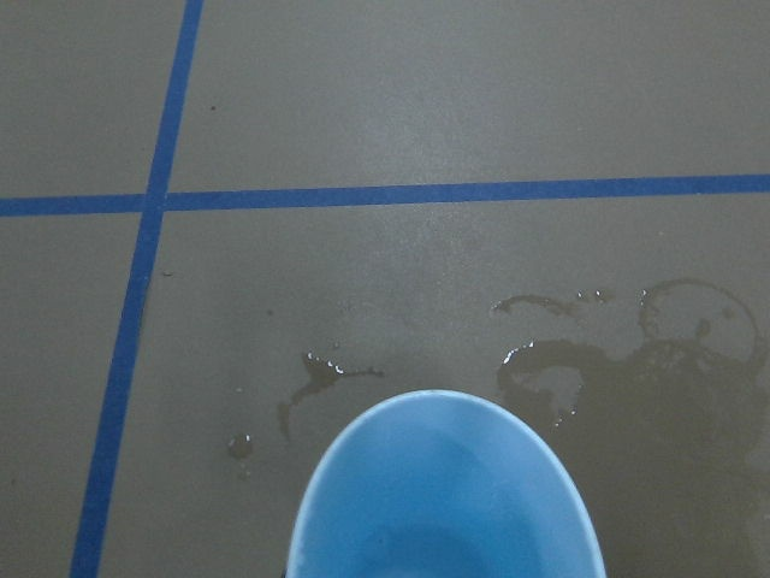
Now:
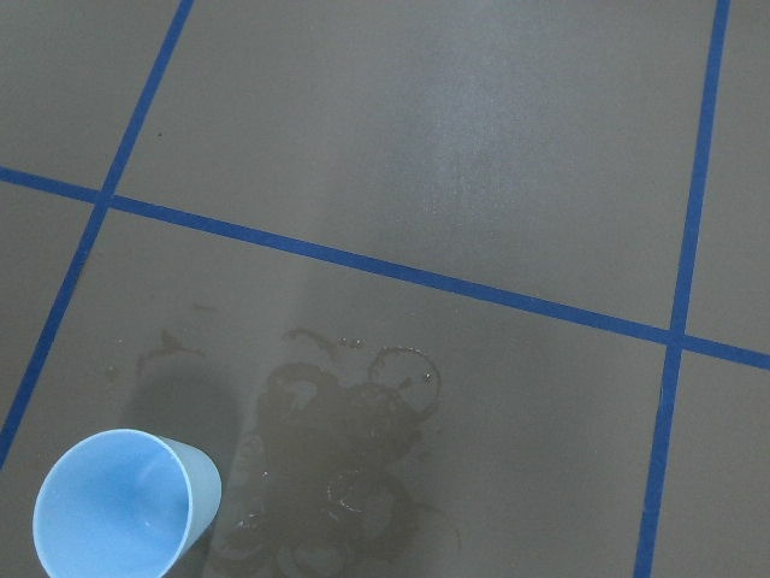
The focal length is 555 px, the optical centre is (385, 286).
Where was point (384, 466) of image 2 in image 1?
[740, 461]
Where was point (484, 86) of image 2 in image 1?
out of view
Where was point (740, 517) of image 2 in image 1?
out of view
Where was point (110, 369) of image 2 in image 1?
[234, 440]
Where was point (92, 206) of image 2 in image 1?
[138, 216]
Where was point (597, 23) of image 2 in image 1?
out of view
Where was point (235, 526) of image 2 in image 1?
out of view
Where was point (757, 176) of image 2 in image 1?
out of view
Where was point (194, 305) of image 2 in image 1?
[339, 306]
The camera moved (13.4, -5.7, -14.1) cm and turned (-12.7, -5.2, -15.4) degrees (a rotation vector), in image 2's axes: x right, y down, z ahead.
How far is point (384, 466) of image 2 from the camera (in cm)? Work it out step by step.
Match in image 1: (740, 461)
Lens distortion: small
Without the rotation = (740, 461) rotated by (12.7, 5.2, 15.4) degrees = (745, 433)
Parallax in x = 745 − 384 = 361 px
Pixels from centre = 745 − 385 = 360 px
Depth = (focal length × move right − pixels from centre × move ahead) / parallax = (555 × 13.4 − 360 × (-14.1)) / 361 = (7437 − (-5076)) / 361 = 12513 / 361 = 34.7 cm
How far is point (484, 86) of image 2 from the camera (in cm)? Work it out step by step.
Match in image 1: out of view, so can't triangulate
Depth by eye ≈ 40.6 cm
